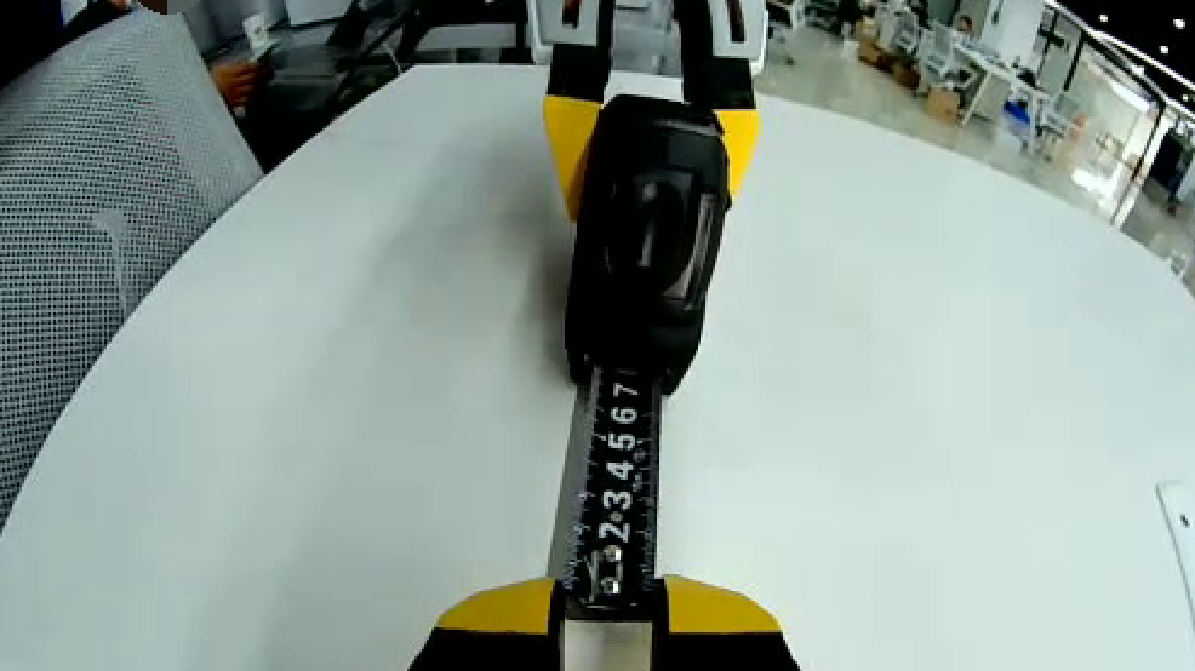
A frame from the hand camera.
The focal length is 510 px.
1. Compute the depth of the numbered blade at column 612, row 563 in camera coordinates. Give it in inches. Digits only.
4.8
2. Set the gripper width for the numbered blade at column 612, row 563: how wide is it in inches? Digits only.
0.8
